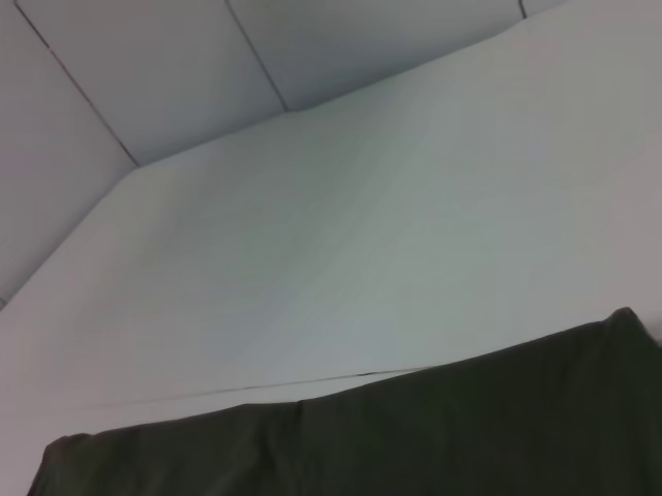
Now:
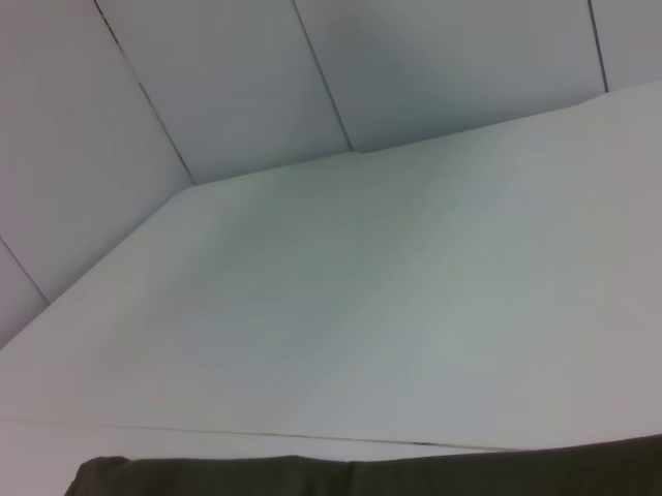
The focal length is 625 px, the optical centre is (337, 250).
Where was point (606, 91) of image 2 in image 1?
[524, 17]
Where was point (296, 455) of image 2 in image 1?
[246, 403]
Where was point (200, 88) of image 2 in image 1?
[126, 66]
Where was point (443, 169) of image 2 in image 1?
[375, 116]
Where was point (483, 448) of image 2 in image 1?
[418, 368]
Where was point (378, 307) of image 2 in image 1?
[318, 255]
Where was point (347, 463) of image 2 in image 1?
[296, 403]
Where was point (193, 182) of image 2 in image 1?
[136, 164]
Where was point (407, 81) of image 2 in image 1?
[330, 32]
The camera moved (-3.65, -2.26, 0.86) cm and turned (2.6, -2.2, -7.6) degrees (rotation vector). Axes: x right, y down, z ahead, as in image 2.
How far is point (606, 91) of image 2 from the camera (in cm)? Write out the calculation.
Same point in image 1: (524, 17)
Lens distortion: small
Without the rotation = (524, 17) rotated by (-2.6, 2.2, 7.6) degrees = (575, 74)
Parallax in x = 575 − 606 = -31 px
Pixels from centre = 575 − 337 = 238 px
Depth = (focal length × move right − pixels from centre × move ahead) ÷ parallax = (625 × (-3.65) − 238 × 0.86) ÷ (-31) = (-2281.25 − 204.68) ÷ (-31) = -2485.93 ÷ (-31) = 80.2 cm
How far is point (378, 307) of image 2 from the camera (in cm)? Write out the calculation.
Same point in image 1: (318, 255)
Lens distortion: small
Without the rotation = (318, 255) rotated by (-2.6, 2.2, 7.6) degrees = (340, 282)
Parallax in x = 340 − 378 = -38 px
Pixels from centre = 340 − 337 = 3 px
Depth = (focal length × move right − pixels from centre × move ahead) ÷ parallax = (625 × (-3.65) − 3 × 0.86) ÷ (-38) = (-2281.25 − 2.58) ÷ (-38) = -2283.83 ÷ (-38) = 60.1 cm
